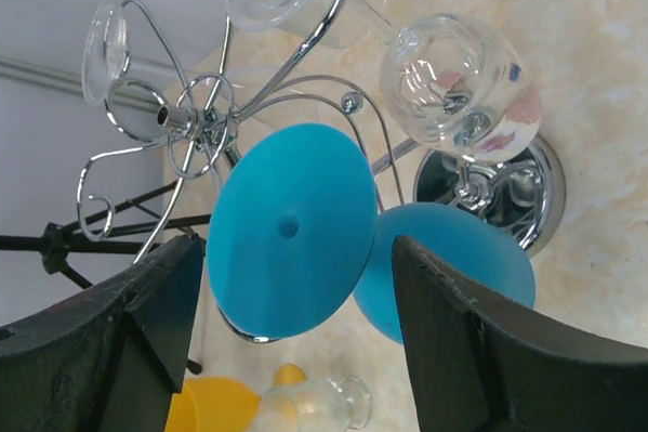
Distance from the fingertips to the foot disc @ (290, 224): 17 mm.
